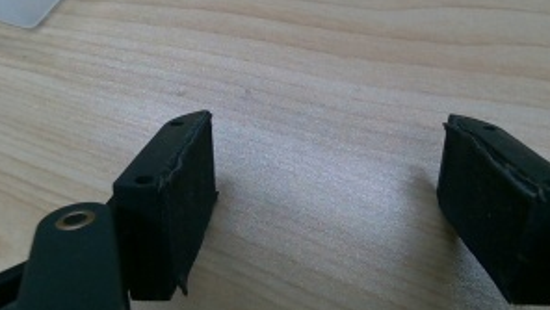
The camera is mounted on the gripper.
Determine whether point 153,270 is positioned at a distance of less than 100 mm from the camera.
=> yes
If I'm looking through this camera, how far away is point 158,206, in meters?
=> 0.066 m
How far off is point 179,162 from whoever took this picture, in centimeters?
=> 7.3 cm
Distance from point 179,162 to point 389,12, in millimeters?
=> 96 mm
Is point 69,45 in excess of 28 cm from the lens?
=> no
